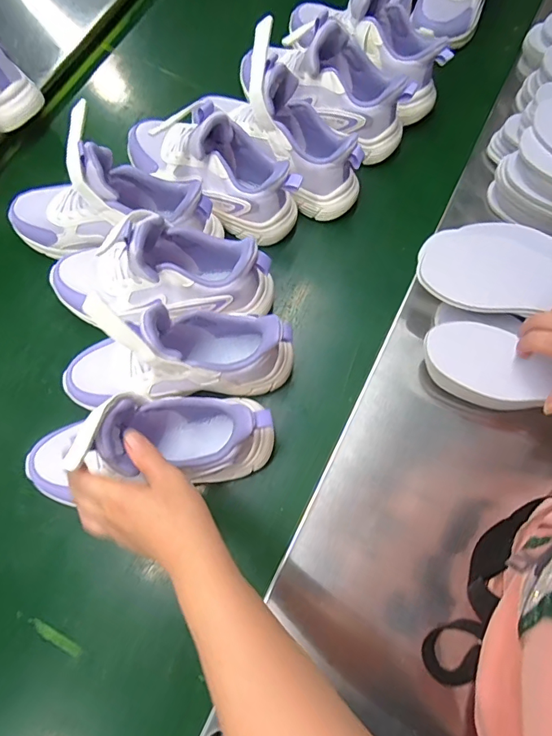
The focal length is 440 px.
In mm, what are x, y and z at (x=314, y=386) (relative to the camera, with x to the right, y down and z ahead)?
(45, 21, 506)

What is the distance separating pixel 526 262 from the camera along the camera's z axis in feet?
1.425

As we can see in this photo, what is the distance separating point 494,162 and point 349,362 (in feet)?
1.074

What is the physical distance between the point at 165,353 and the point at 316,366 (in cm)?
19.3

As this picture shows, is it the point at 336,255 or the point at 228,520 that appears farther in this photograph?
the point at 336,255

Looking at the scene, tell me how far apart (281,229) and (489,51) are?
1.469 ft

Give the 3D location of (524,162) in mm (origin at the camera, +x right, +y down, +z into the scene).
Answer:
(273, -226, 479)

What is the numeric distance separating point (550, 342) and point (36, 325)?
0.551m

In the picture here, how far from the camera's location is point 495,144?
0.561 metres

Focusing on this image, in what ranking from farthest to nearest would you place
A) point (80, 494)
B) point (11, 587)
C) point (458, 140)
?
point (458, 140) > point (11, 587) > point (80, 494)

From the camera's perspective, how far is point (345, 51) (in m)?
0.536

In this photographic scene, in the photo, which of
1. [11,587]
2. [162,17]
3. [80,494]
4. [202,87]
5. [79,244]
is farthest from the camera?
[202,87]

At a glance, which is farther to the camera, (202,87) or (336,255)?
(202,87)

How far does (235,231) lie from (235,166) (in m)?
0.079

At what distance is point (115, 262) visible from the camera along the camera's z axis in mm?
466

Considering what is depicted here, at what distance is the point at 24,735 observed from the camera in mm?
400

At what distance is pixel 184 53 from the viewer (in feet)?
3.055

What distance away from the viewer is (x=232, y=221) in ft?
1.750

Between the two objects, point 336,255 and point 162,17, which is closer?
point 336,255

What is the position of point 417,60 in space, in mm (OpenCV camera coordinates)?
(175, -380, 539)

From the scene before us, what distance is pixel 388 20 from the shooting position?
1.877 feet

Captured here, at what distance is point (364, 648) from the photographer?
1.833 ft

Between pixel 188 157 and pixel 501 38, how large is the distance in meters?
0.543
